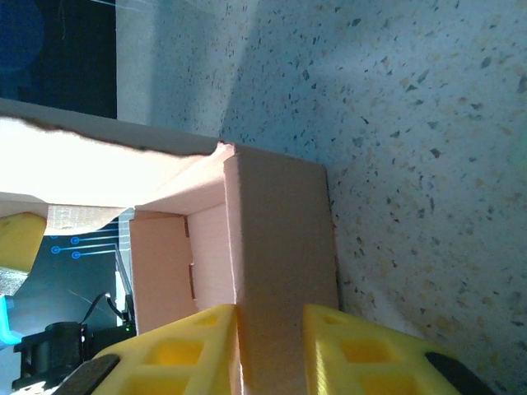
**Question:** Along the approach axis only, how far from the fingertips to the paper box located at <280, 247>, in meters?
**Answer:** That'd be 0.016 meters.

